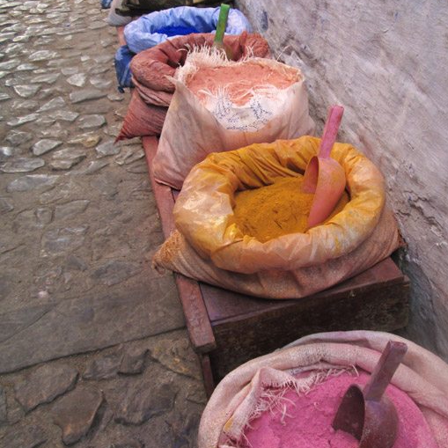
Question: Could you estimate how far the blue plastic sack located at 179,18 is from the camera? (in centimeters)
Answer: 215 cm.

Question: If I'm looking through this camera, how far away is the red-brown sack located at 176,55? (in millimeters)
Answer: 1839 mm.

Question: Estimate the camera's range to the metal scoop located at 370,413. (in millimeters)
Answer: 992 mm.

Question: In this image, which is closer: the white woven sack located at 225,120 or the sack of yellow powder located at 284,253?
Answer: The sack of yellow powder.

